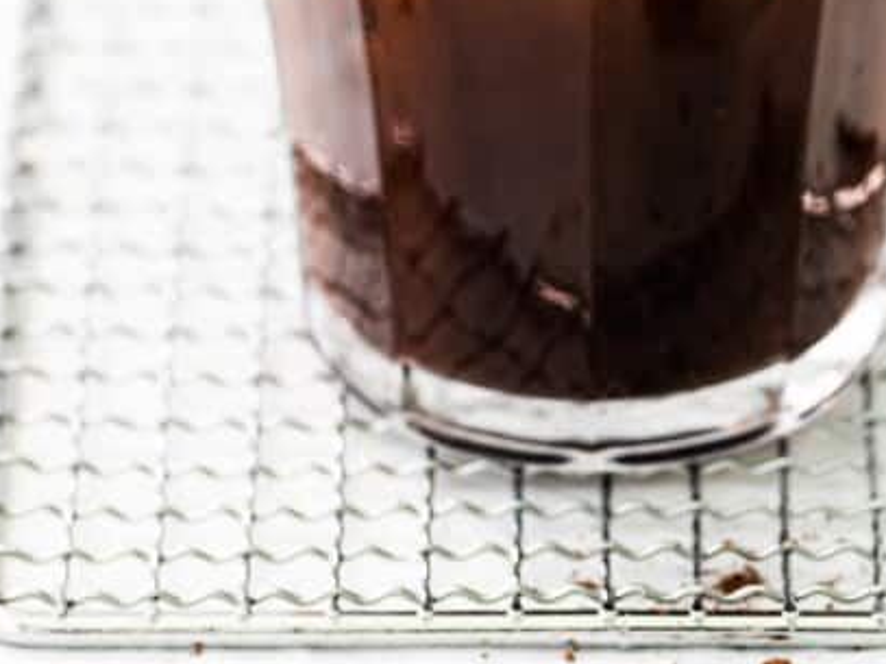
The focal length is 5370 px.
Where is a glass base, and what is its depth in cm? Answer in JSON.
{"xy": [604, 423], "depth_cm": 58.6}
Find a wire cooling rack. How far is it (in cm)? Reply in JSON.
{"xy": [419, 540], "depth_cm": 57.3}
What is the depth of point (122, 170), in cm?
63.0
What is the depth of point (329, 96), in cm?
59.0
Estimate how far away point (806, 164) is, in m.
0.586
